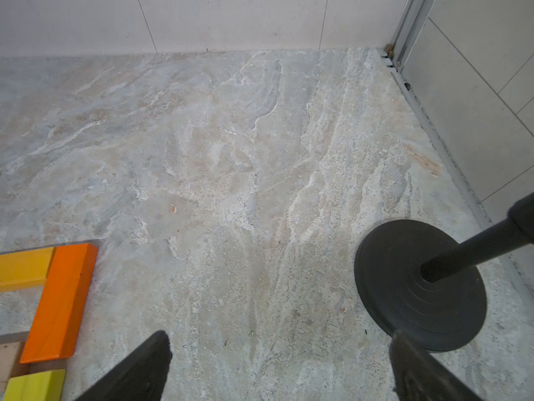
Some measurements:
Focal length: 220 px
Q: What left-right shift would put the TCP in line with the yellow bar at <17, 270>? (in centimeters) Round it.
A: 23 centimeters to the left.
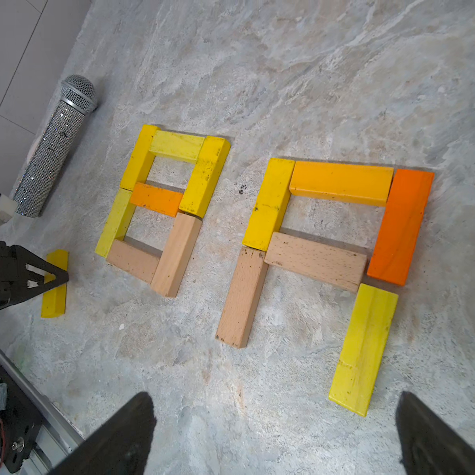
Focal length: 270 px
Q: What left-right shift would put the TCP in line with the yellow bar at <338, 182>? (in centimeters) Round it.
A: 6 centimeters to the right.
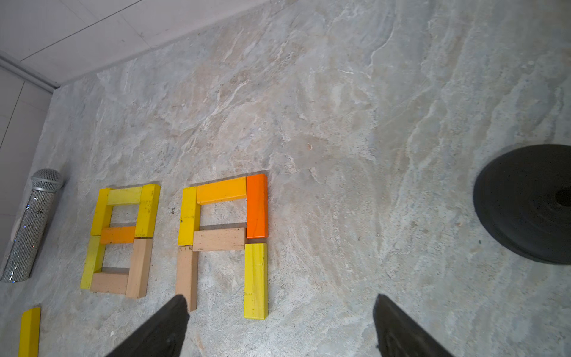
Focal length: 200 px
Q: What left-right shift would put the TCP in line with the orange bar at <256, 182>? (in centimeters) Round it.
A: 3 centimeters to the left.
